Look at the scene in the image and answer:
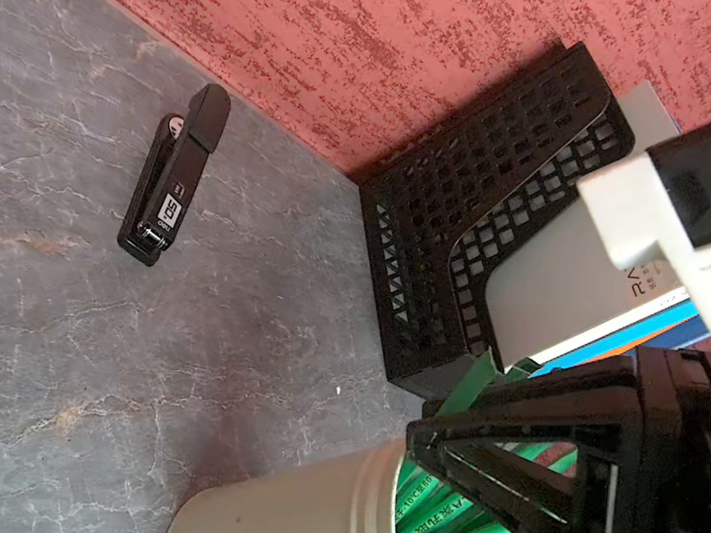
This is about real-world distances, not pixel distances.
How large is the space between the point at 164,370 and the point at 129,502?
0.083m

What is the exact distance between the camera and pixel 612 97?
0.645 meters

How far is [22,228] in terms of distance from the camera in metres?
0.290

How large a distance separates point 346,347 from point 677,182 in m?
0.391

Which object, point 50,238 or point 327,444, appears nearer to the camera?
point 50,238

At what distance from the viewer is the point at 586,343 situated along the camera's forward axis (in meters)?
0.581

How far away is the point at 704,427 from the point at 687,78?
64.3cm

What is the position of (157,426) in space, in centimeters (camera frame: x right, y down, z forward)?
(-12.7, 9.6, 32.3)

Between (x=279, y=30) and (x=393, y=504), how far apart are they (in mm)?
456

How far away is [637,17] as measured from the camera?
24.55 inches

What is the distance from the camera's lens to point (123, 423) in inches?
11.90

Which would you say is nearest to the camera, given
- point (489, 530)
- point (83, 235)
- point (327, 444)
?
point (489, 530)

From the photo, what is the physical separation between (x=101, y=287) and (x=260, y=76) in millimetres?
340

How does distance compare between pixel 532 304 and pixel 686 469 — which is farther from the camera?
pixel 532 304

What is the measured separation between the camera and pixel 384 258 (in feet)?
2.136

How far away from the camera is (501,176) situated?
1.965 feet

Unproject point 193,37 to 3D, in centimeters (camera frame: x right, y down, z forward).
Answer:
(-16.8, -22.0, 52.4)

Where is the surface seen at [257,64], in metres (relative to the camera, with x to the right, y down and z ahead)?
(-0.110, -0.206, 0.572)

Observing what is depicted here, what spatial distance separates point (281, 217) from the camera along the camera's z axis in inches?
21.11

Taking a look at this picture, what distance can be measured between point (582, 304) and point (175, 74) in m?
0.443

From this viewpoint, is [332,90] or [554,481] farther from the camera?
[332,90]

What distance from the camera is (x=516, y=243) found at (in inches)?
25.96

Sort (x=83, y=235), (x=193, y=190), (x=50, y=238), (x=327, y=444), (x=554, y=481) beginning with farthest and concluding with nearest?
1. (x=327, y=444)
2. (x=193, y=190)
3. (x=83, y=235)
4. (x=50, y=238)
5. (x=554, y=481)
